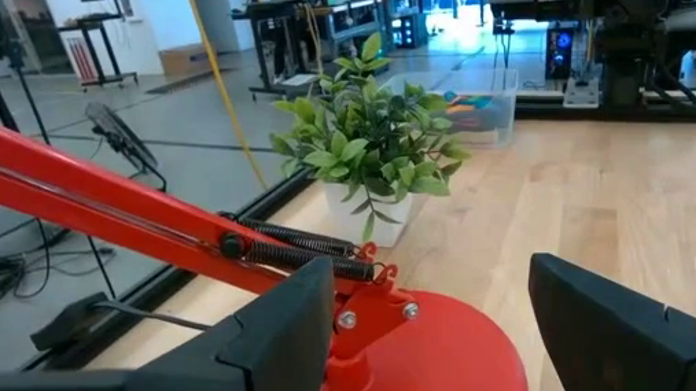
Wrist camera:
From the lens, the point at (404,52) is about 4.89 metres away.
The camera sees the point at (3,350) at a depth of 1.72 metres.
Relative to the camera, the point at (413,222) sits at a depth of 0.44 metres.
Between the point at (210,139) and the point at (229,162), the one closer to the camera is the point at (229,162).
Measured point to point, the point at (3,350) and the point at (652,8) are 2.16 metres apart.
Along the camera's viewing axis, the point at (652,8) is 0.42 metres out.
The point at (100,231) lies at roughly 0.17 metres from the camera.
The segment joining the point at (229,162) and the point at (100,231) has a length of 3.07 metres.
